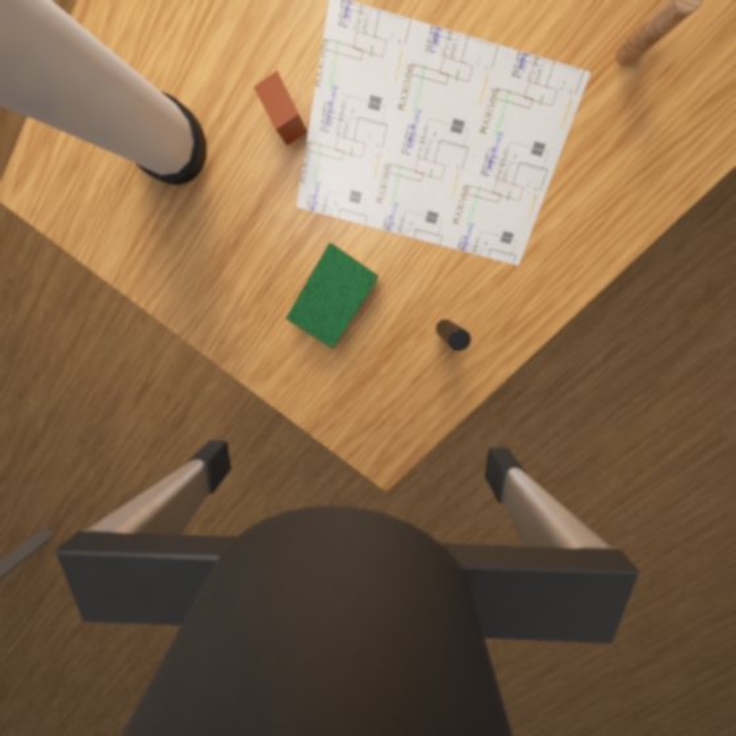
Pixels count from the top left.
- farther item, the surface at (467, 325) vs the block at pixel (280, 108): The surface at (467, 325).
- farther item, the surface at (234, 187) vs the surface at (235, 492): The surface at (235, 492).
- farther item, the cylinder at pixel (454, 334) vs the surface at (376, 295): The surface at (376, 295).
- farther item, the surface at (145, 430) vs the surface at (322, 281): The surface at (145, 430).
- camera range to the sponge at pixel (331, 296): 38.4 cm.
- distance camera to the surface at (489, 115): 35.4 cm.
- direct distance the sponge at pixel (331, 296)–the cylinder at pixel (454, 334): 15.7 cm.
